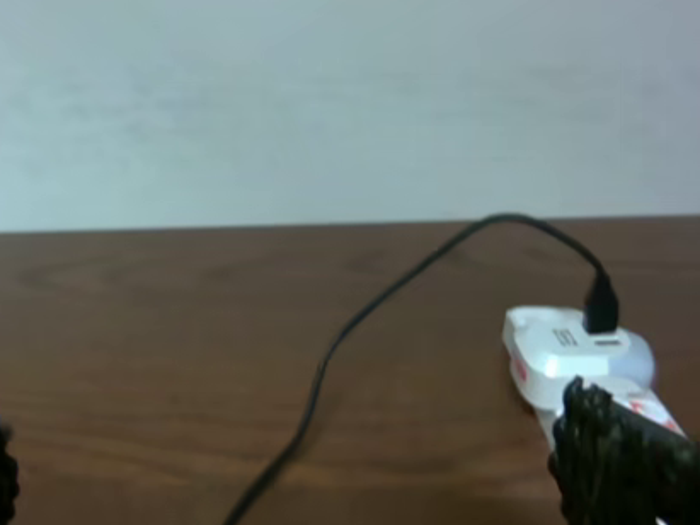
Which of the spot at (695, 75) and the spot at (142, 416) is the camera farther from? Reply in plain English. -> The spot at (695, 75) is the farther one.
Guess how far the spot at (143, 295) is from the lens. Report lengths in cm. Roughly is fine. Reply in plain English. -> The spot at (143, 295) sits about 50 centimeters away.
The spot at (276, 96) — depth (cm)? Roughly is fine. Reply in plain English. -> I'd estimate 56 centimeters.
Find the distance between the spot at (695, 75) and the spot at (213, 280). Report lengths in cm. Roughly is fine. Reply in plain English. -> It comes to 49 centimeters.
